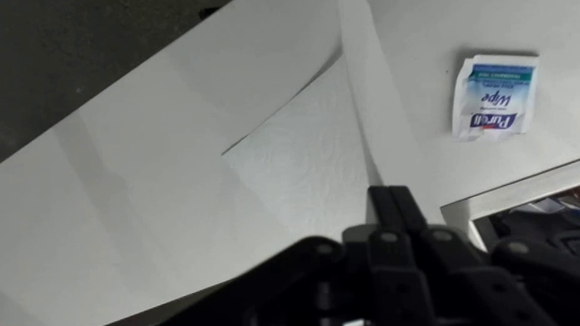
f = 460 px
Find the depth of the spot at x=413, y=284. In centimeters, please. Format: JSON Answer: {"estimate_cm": 9.8}
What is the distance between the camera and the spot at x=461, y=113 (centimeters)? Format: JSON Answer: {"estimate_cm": 30.4}
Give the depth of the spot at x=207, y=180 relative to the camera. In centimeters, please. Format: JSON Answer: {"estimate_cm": 39.6}
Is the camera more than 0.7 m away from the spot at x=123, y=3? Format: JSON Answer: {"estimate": true}
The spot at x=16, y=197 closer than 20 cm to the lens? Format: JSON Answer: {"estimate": false}
